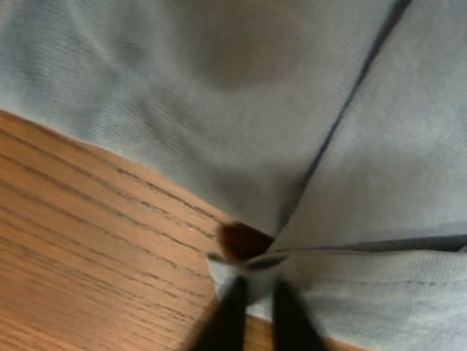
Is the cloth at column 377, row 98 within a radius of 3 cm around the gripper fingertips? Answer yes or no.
no
